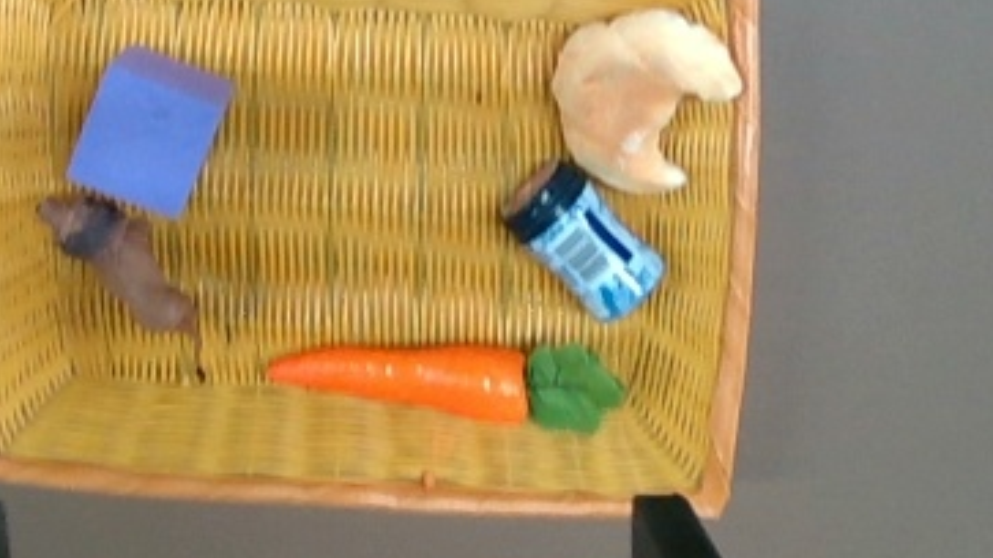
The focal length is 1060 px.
> How far do the arm's fingertips sit from the brown basket at 384,61? Tell me briefly.
About 0.413 metres.
